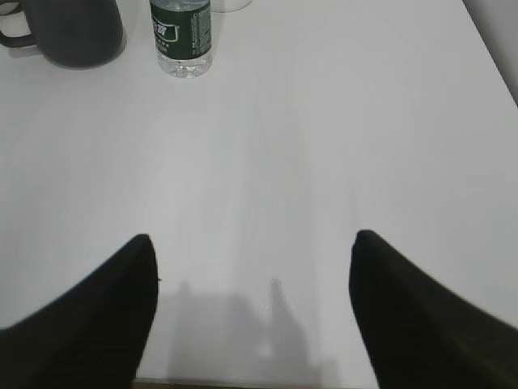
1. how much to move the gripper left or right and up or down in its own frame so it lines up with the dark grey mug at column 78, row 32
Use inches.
6.4 left, 1.7 up
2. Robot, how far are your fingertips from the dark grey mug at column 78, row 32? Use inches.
13.6
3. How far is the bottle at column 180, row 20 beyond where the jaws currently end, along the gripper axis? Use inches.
11.3
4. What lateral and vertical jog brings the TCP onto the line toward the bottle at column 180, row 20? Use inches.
2.5 left, 2.2 up
